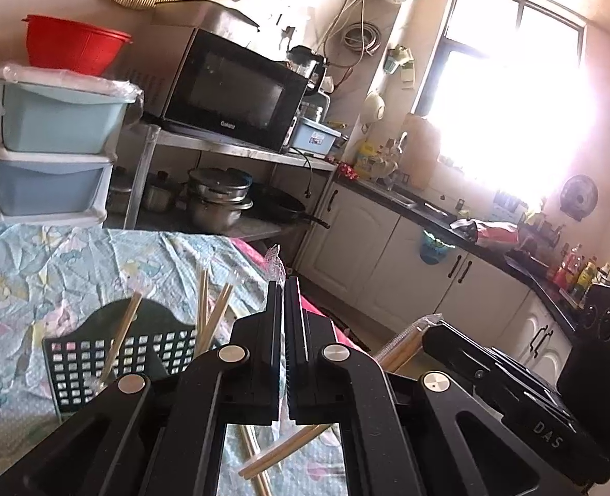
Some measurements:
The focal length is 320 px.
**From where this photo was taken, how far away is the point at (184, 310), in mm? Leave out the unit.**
492

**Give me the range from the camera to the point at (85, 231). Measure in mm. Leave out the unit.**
536

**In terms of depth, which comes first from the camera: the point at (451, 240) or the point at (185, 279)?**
point at (185, 279)

